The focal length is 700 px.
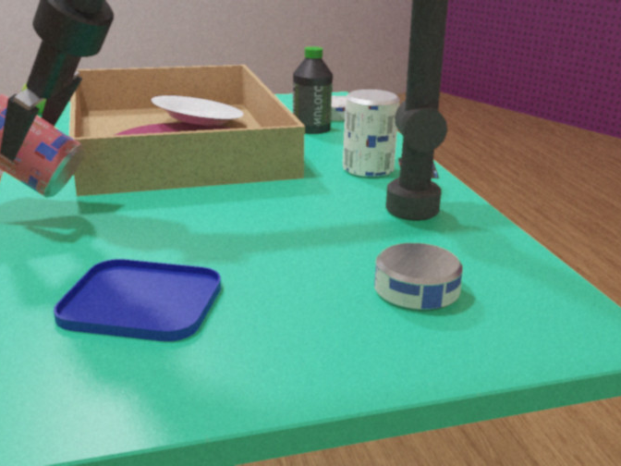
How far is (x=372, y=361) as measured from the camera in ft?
1.918

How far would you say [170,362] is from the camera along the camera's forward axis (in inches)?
22.73

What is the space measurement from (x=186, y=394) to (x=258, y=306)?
14.0cm

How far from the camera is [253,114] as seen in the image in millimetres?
1226

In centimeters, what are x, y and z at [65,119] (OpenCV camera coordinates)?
(-41.7, -19.3, 119.7)

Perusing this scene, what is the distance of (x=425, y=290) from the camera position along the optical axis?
2.120 ft

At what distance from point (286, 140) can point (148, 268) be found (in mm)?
307

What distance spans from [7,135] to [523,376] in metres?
0.572

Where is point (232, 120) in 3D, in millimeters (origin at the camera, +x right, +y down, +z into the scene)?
(-135, -194, 1211)

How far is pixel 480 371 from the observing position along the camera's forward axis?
57.6 cm

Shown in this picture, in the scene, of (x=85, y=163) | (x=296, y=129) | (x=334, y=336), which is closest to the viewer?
(x=334, y=336)

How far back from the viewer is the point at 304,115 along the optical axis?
45.24 inches

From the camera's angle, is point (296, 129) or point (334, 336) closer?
point (334, 336)

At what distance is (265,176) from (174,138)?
0.134 m

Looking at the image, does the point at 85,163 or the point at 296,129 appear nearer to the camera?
the point at 85,163

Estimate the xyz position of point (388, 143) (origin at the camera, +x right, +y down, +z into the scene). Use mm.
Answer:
(108, -123, 963)

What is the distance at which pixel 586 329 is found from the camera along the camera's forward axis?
2.092 ft

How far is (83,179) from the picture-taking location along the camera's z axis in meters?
0.887

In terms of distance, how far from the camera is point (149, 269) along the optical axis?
2.348 ft

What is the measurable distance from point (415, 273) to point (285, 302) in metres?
0.127

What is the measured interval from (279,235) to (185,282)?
0.149 m

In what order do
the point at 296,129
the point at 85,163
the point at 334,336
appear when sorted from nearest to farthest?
the point at 334,336
the point at 85,163
the point at 296,129
